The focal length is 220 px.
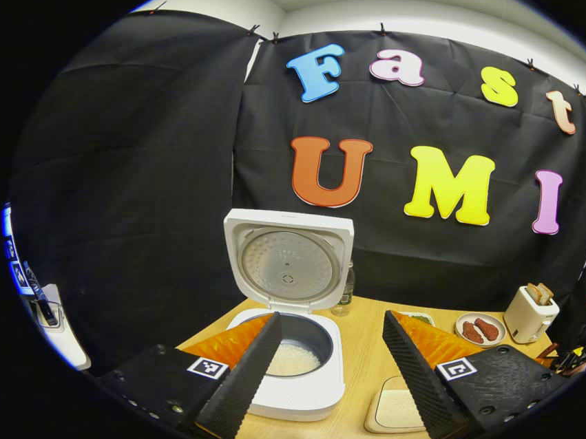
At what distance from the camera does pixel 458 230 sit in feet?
2.157

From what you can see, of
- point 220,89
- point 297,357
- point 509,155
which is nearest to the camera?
point 297,357

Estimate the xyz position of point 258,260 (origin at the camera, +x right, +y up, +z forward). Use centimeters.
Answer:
(-7.2, -9.3, 43.8)

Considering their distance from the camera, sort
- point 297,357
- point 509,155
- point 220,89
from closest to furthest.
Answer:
1. point 297,357
2. point 509,155
3. point 220,89

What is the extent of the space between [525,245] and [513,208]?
0.643 feet

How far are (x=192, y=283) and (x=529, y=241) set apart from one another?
4.736 ft

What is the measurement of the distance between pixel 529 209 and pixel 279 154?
1.084 meters

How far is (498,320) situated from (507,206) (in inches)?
19.61

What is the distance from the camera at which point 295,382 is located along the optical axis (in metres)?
0.268

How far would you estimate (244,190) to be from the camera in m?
0.987

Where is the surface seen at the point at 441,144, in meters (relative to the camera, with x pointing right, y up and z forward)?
(0.544, 0.331, 0.649)

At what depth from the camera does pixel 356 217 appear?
82.5 centimetres

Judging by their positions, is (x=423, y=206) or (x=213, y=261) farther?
(x=213, y=261)

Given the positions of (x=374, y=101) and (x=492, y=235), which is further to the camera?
(x=374, y=101)

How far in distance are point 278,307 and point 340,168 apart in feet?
2.052

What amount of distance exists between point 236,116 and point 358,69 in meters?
0.590

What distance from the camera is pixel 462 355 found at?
6.1cm

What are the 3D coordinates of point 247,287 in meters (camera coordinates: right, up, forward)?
(-0.108, -0.171, 0.471)

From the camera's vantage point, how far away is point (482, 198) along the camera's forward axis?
1.959ft

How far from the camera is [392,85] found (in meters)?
0.673

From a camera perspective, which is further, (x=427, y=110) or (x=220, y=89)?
(x=220, y=89)

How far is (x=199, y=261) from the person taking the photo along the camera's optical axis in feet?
2.916

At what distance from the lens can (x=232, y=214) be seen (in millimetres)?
403
